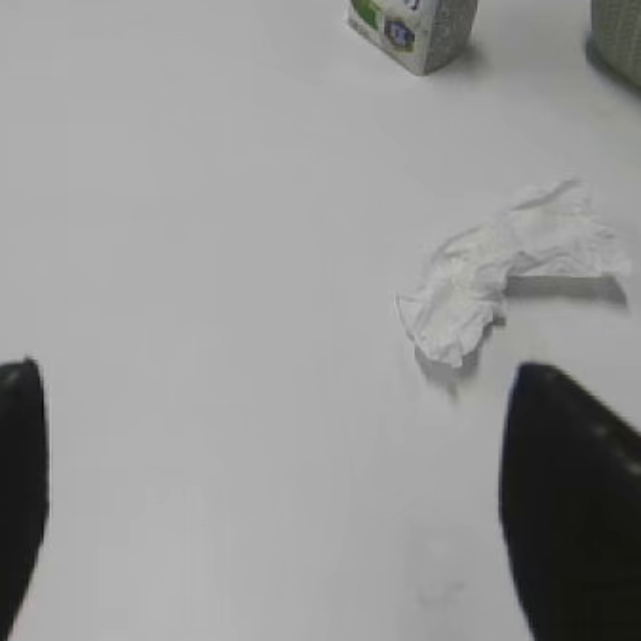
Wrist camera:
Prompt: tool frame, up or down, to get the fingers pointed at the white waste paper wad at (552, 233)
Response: In the gripper's frame, the vertical direction toward the white waste paper wad at (552, 233) is down.

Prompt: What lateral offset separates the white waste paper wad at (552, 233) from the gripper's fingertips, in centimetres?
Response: With respect to the gripper tips, the lateral displacement of the white waste paper wad at (552, 233) is 13.2 centimetres right.

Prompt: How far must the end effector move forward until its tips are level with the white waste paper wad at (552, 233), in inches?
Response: Counting only the direction the gripper points, the white waste paper wad at (552, 233) is ahead of the jaw tips by 11.7 inches.

